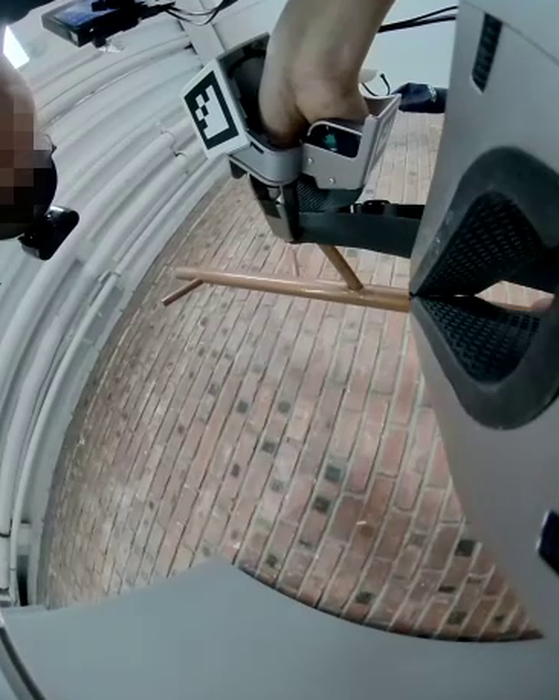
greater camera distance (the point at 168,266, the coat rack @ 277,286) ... the point at 168,266
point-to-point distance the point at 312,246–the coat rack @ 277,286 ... 52.9 centimetres
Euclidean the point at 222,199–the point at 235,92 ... 134.2 centimetres
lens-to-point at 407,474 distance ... 47.4 centimetres
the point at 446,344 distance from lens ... 6.9 centimetres
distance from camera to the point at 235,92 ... 9.2 centimetres
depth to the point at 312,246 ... 78.4 centimetres
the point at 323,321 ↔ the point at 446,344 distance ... 61.2 centimetres
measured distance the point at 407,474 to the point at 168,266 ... 129.2 centimetres
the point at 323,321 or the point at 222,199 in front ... the point at 323,321
